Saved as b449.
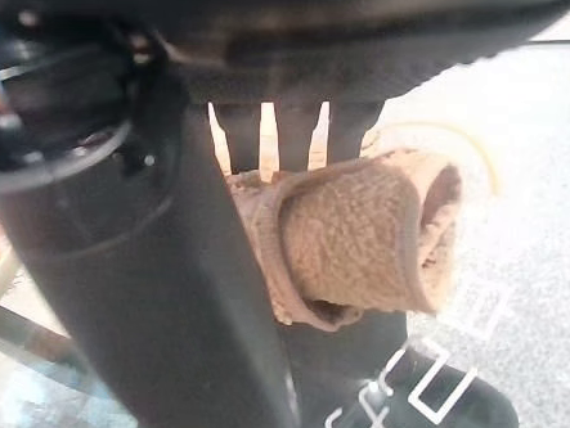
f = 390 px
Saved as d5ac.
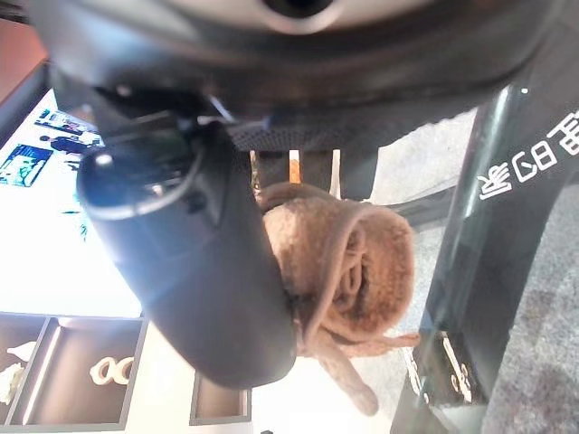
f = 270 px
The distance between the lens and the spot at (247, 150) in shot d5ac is 70 mm.
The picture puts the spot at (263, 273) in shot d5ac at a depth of 80 mm.
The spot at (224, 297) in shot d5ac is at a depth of 74 mm.
